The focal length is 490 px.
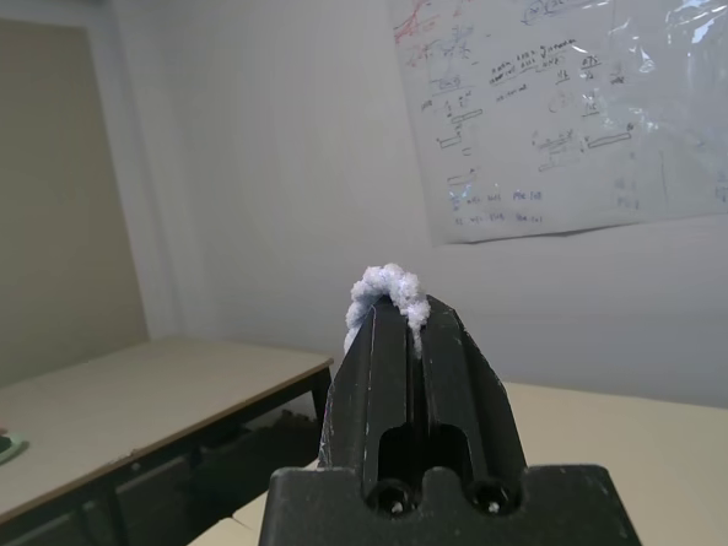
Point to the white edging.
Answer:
[387,281]

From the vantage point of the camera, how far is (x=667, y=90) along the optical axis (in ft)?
2.801

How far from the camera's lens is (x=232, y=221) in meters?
1.854

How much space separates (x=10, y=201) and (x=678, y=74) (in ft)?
6.733

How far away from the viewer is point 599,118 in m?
0.935

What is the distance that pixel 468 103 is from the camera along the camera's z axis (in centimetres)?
110.6

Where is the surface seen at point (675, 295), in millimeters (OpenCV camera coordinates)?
(590, 42, 916)

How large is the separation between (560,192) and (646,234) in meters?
0.184

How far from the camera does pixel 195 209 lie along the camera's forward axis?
200.3cm

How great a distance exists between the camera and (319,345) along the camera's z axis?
1.680m

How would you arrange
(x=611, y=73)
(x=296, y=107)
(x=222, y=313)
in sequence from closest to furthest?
1. (x=611, y=73)
2. (x=296, y=107)
3. (x=222, y=313)

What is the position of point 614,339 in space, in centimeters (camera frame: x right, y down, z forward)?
(52.1, 13.8, 101.0)

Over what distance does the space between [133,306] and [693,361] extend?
1.968 m

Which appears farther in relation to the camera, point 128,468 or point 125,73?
point 125,73

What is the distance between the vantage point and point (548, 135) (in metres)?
1.005

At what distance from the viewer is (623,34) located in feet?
2.882

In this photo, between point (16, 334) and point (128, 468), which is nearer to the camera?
point (128, 468)

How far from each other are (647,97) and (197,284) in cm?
179.0
